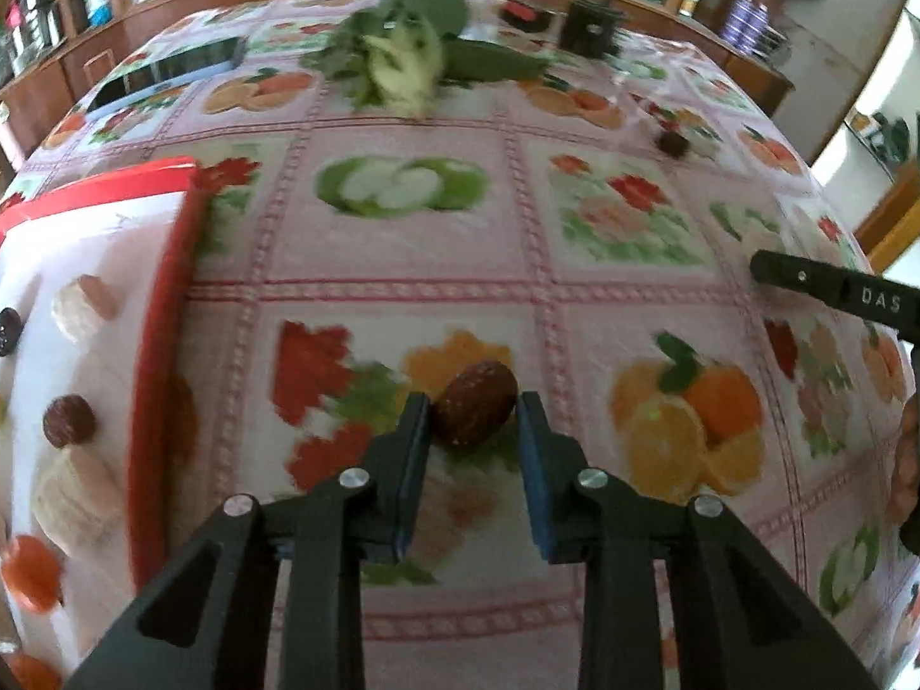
Q: After rotating the picture a whole turn, is the brown date on the left or right of the small dark fruit at column 672, row 144?
A: left
Q: Would a student be correct in claiming the camera is closer to the small dark fruit at column 672, row 144 than to the brown date?
A: no
Q: In a left-right flipped copy of this picture, which side would the brown date be on relative to the small dark fruit at column 672, row 144, right or left?
A: right
Q: Turn the image a quarter turn anticlockwise: which of the brown date or the small dark fruit at column 672, row 144 is then nearer the left-hand edge?
A: the small dark fruit
Q: Suppose you list the objects from nearest to farthest relative to the camera. Is the small dark fruit at column 672, row 144 listed later than the brown date?
A: yes
